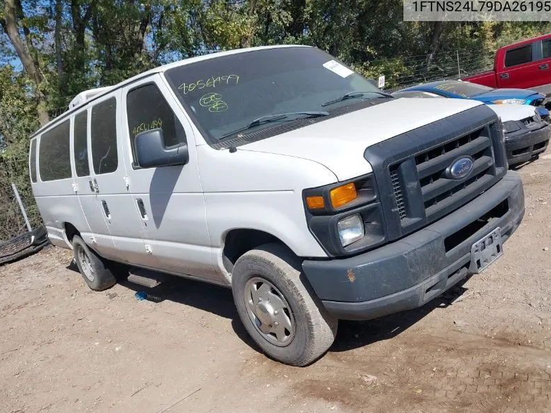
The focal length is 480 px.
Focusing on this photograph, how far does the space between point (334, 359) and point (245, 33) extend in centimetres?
1350

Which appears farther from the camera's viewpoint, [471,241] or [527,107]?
[527,107]

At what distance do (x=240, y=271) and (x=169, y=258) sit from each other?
3.40 feet

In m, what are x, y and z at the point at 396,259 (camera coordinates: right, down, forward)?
(0.68, 0.30, 2.70)

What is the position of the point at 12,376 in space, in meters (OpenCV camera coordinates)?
(-2.37, 1.54, 4.29)

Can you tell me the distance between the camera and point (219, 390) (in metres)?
3.34

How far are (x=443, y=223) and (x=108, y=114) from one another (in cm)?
318

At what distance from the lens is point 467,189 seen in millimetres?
3261

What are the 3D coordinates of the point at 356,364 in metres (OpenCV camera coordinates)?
(0.56, 1.10, 3.33)

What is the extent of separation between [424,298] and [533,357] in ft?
2.78

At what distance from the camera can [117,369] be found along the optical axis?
4019 millimetres

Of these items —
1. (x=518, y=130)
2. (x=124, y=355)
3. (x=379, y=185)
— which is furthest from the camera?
(x=518, y=130)

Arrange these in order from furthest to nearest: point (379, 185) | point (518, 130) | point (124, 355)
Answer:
point (518, 130) → point (124, 355) → point (379, 185)

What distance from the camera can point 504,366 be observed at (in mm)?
2986

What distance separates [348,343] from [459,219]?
4.19 feet

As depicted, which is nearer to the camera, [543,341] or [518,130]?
[543,341]

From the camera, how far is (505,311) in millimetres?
3628

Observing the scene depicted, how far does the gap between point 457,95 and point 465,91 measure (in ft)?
1.85

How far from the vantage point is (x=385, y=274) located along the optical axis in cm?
271

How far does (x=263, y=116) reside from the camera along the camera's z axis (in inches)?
138

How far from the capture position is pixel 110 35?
48.8 feet

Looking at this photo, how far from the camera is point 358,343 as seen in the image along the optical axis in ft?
11.8

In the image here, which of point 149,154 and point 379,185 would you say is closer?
point 379,185
